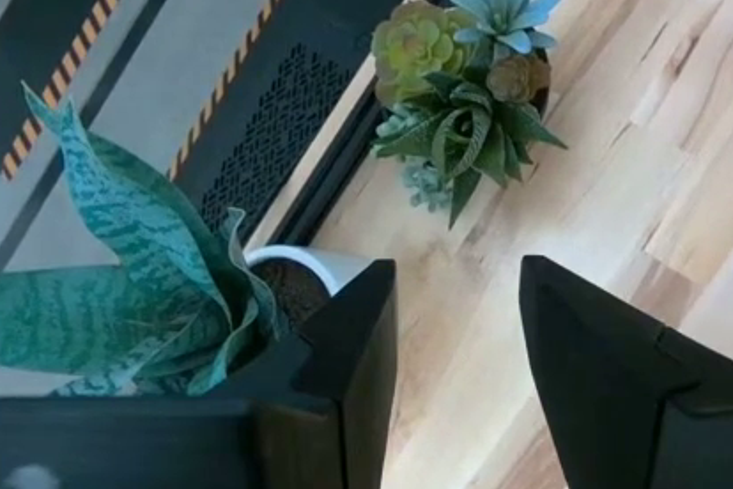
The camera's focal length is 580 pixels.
so is the white pot near 333,266 left of the tool tip or what
Yes

Must the jaws be moved left so they line up with the small succulent plant near 471,131?
No

How far up or down in the gripper frame must the TCP shift to be aligned with the tall striped plant near 156,321 in cm?
down 10.5

how far forward along the approach axis is the tall striped plant near 156,321 relative to the finger tips
Measure in cm.
14.5

How much more must the gripper move forward for its fingers to be level with the white pot near 333,266 in cm?
20.9

What left-right shift would put the TCP in line with the tall striped plant near 156,321 in cm?
left 13.3

